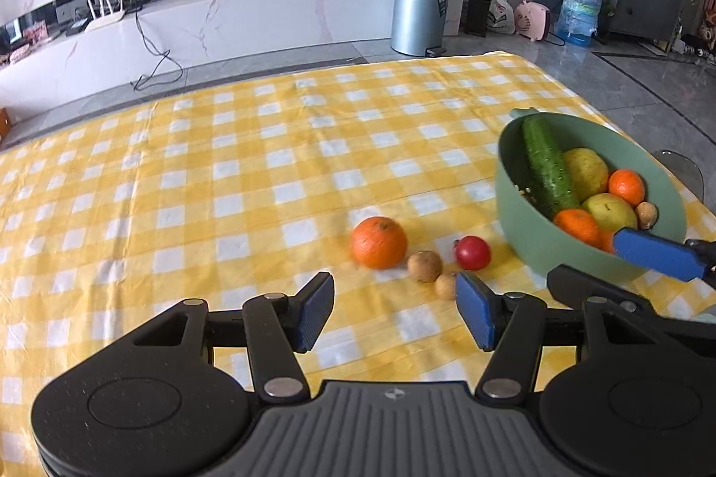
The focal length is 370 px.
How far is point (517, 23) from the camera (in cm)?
209.0
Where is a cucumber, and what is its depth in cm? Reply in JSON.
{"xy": [551, 176], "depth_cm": 31.1}
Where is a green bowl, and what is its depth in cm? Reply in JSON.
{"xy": [537, 241], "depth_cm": 26.7}
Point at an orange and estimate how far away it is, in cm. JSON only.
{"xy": [379, 241], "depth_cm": 28.9}
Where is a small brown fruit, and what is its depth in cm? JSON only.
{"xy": [423, 266], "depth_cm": 28.6}
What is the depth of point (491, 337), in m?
0.10
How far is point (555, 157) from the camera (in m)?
0.32
